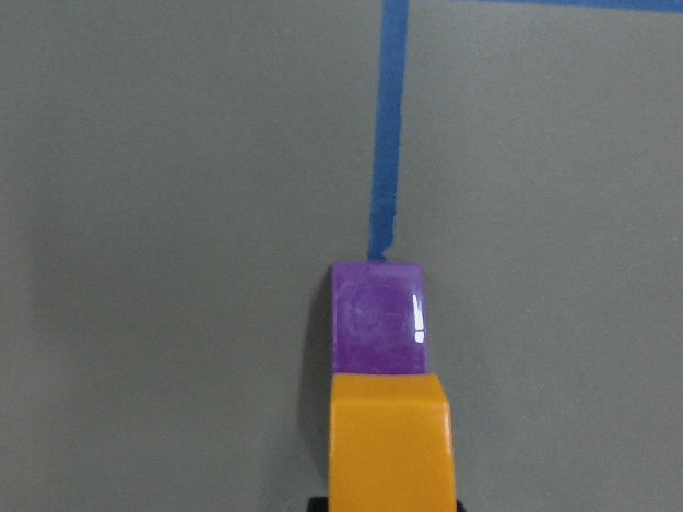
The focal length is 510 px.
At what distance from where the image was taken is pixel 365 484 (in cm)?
13.0

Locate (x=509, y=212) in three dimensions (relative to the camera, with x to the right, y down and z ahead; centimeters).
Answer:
(6.5, -1.7, 19.4)

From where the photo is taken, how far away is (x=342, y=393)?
0.461ft

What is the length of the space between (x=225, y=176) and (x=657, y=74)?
0.559ft

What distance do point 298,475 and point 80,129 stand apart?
0.157 m

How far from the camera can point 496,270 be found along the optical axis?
0.640 feet

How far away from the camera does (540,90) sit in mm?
193

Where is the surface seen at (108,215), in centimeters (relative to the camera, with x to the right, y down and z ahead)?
(-8.9, -1.5, 19.3)

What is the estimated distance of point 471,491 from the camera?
19.8cm

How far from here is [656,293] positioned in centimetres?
19.6

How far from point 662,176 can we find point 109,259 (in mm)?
215

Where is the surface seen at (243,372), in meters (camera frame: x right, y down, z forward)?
(-0.038, 0.045, 0.195)

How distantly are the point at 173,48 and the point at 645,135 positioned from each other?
18.4cm

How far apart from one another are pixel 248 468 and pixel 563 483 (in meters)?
0.124

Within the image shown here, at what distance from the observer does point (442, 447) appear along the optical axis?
13.3cm

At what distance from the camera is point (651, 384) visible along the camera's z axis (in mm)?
197

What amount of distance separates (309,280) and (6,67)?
14.0 cm

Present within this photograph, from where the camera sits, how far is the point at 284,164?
193 mm
